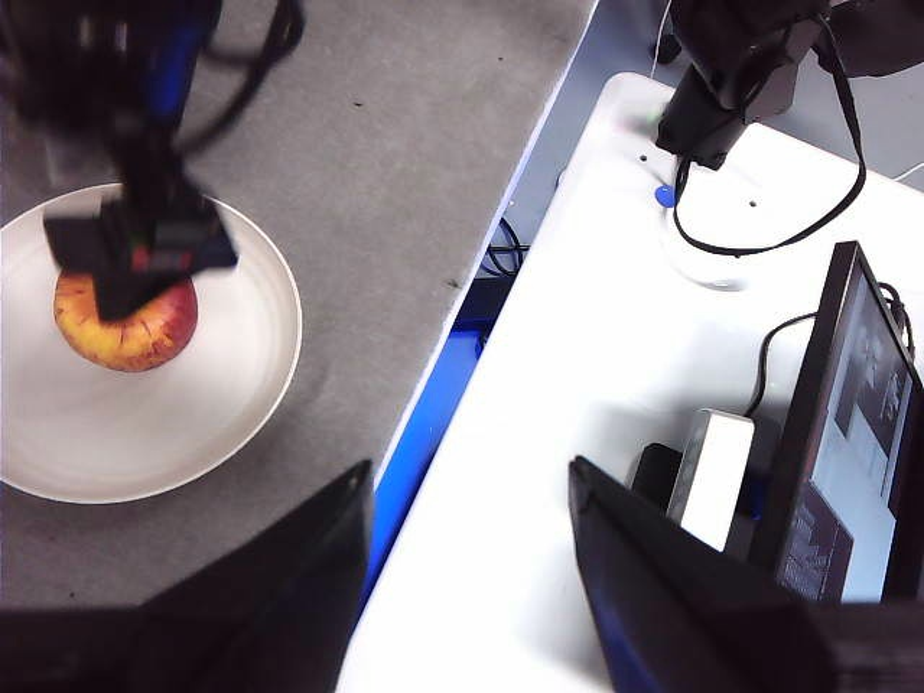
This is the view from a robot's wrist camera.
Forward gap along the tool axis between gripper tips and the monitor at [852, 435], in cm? Approx. 18.7 cm.
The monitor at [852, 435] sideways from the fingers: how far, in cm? Right by 19.5 cm.
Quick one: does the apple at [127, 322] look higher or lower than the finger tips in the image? Higher.
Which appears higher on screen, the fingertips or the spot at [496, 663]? The fingertips.
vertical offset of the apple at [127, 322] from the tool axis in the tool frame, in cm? Down by 3.9 cm.
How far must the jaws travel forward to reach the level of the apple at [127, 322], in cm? Approx. 21.8 cm.
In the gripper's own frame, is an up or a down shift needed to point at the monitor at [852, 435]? Down.
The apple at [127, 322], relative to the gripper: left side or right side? Left.
